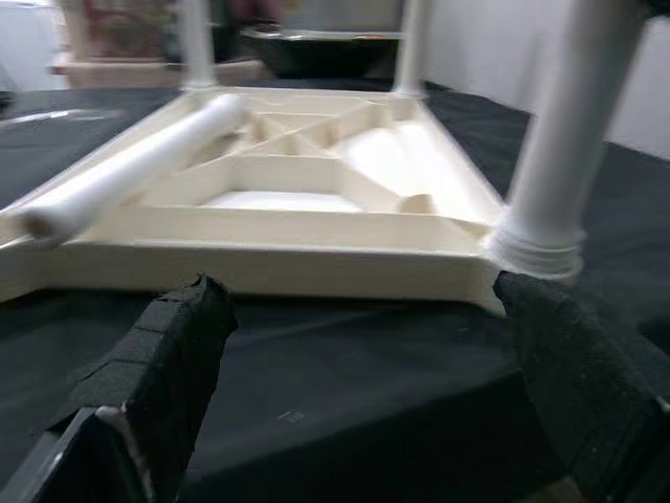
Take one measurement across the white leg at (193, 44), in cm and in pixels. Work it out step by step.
Physical size ≈ 3.8 cm
Endpoints: (183, 45), (211, 43)
Size in pixels = sqrt((211 - 183)^2 + (45 - 43)^2) = 28 px
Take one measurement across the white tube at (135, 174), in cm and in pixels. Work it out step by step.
Physical size ≈ 2.5 cm
Endpoints: (123, 151), (144, 189)
Size in pixels = sqrt((144 - 123)^2 + (189 - 151)^2) = 43 px
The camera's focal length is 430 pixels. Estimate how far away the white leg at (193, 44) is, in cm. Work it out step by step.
Depth = focal length * physical size / size in pixels = 430 * 3.8 / 28 = 58.4 cm
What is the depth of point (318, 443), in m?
0.172
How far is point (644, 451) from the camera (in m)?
0.062
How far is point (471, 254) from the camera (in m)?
0.233
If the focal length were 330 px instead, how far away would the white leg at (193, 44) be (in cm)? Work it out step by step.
Depth = focal length * physical size / size in pixels = 330 * 3.8 / 28 = 44.8 cm
